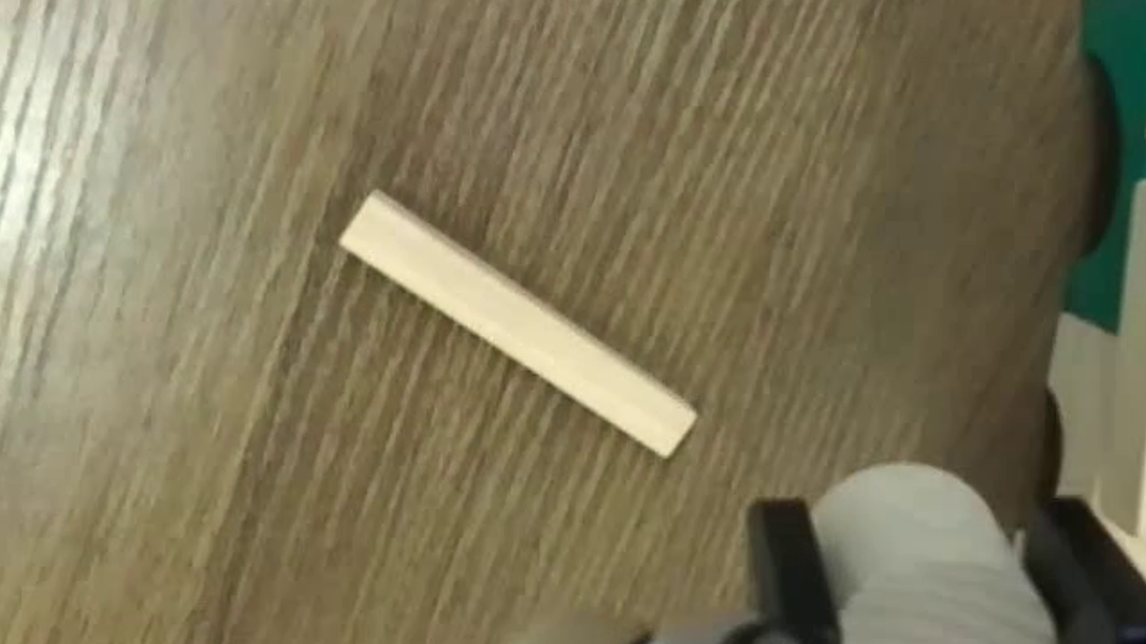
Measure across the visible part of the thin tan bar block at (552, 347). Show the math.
Real size ≈ 7.1 cm
Endpoints: (353, 214), (685, 436)
Size in pixels = √((685 - 353)² + (436 - 214)²) = 399 px
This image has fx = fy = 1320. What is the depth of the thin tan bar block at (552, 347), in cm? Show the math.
Distance = focal length × real size / size in pixels = 1320 × 7.1 / 399 = 23.5 cm
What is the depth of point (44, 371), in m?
0.24
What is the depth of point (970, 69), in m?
0.25
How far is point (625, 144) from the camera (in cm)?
24.5
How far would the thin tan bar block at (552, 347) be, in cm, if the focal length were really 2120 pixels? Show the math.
Distance = focal length × real size / size in pixels = 2120 × 7.1 / 399 = 37.7 cm
